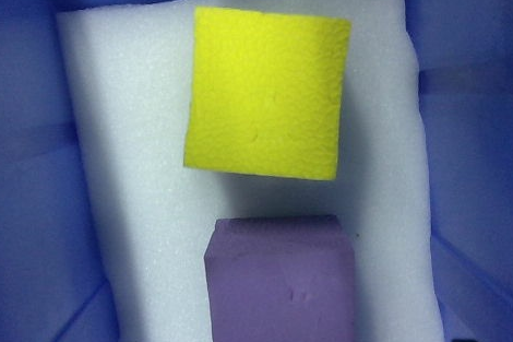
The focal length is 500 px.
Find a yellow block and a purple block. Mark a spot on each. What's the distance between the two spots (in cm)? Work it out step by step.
Yellow block: pixel (269, 92), depth ≈ 18.9 cm
Purple block: pixel (283, 309), depth ≈ 20.4 cm
Offset across the image ≈ 8.6 cm
Depth offset = 20.4 - 18.9 = 1.5 cm
Total distance = sqrt(offset across the image^2 + depth offset^2) = sqrt(8.6^2 + 1.5^2) = 8.7 cm
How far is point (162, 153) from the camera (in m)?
0.26
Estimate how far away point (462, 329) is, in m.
0.24
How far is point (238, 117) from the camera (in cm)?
19.1
